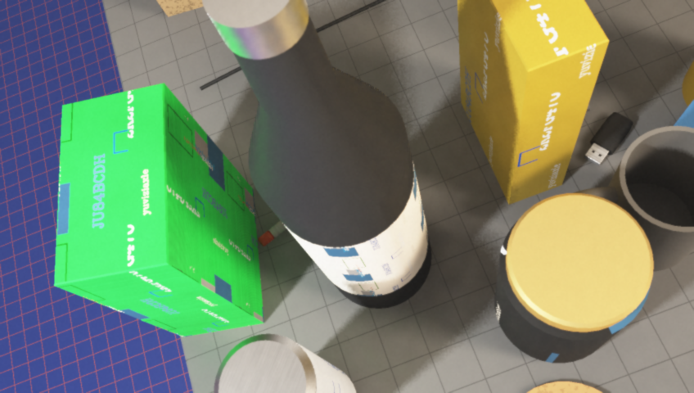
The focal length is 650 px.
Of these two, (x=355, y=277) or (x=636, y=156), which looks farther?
(x=636, y=156)

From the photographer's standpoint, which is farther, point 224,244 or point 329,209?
point 224,244

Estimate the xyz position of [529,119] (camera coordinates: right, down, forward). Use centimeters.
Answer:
(9.9, -4.2, 35.5)

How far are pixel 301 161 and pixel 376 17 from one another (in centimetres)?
32.0

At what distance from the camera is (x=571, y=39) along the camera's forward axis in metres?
0.31

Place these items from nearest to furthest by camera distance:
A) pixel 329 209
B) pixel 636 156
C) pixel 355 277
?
pixel 329 209 → pixel 355 277 → pixel 636 156

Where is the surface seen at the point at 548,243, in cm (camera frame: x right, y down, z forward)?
(10.4, 2.4, 33.7)

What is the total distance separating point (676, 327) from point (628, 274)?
0.431ft

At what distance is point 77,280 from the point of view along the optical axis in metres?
0.33

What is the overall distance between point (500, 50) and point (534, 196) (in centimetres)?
16.2

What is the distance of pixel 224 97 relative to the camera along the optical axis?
1.805ft

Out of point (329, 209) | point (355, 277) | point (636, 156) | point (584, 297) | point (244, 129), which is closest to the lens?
point (329, 209)

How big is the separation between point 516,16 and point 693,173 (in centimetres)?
18.3

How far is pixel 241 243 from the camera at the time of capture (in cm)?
45.5

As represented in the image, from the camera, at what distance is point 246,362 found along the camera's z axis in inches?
12.92

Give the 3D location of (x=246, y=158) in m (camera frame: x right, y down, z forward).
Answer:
(-0.081, -0.031, 0.525)

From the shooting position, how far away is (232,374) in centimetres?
32.7

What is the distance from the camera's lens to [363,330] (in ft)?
1.50

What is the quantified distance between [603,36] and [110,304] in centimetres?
30.0

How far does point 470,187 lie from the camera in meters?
0.48

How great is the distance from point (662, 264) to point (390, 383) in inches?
7.63

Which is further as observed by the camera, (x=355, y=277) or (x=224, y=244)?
(x=224, y=244)

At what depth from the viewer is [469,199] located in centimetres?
47.9
